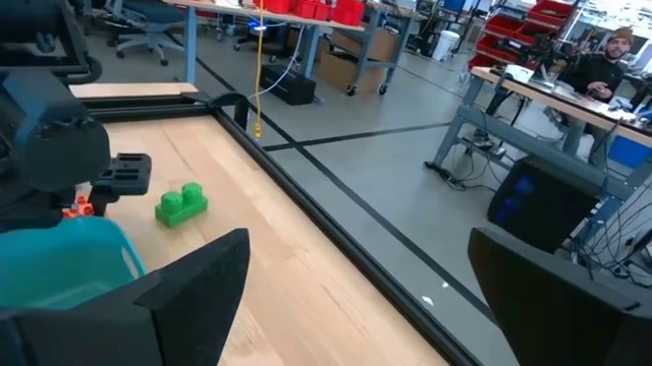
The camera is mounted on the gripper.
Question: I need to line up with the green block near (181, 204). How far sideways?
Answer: Around 0.206 meters to the left.

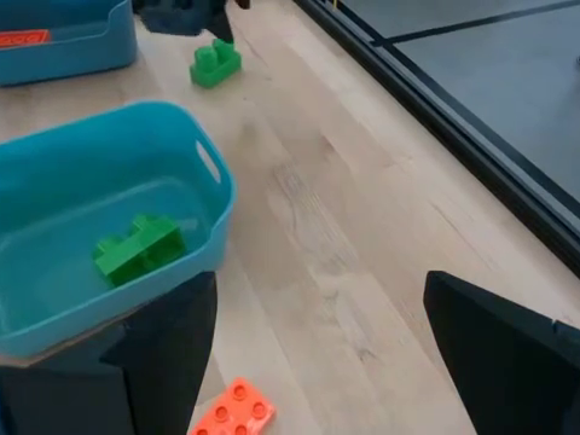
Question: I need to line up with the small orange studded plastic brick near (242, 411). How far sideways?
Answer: Around 0.036 meters to the left.

